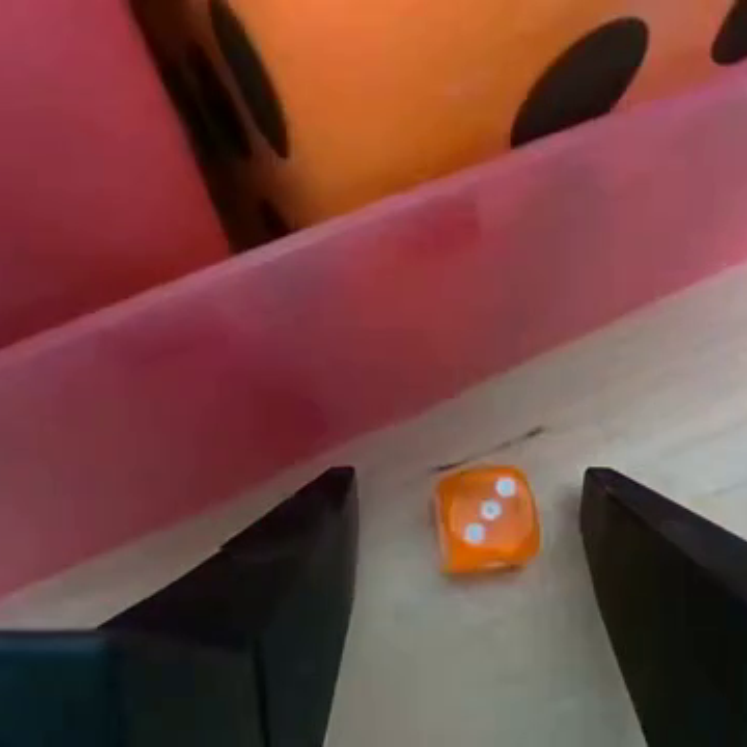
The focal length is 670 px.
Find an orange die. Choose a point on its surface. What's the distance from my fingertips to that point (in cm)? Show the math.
Where the fingertips would meet: at (462, 497), depth ≈ 11.0 cm
Orange die: at (488, 526), depth ≈ 11.0 cm
Forward = object depth - fingertip depth = 11.0 - 11.0 = 0.0 cm
Right of the fingertips ≈ 0.4 cm
Down from the fingertips ≈ 0.5 cm
Straight-line distance = √(forward² + right² + down²) = √(0.0² + 0.4² + 0.5²) = 0.6 cm
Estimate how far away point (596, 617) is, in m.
0.117
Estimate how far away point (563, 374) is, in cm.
13.3
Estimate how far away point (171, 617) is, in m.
0.060
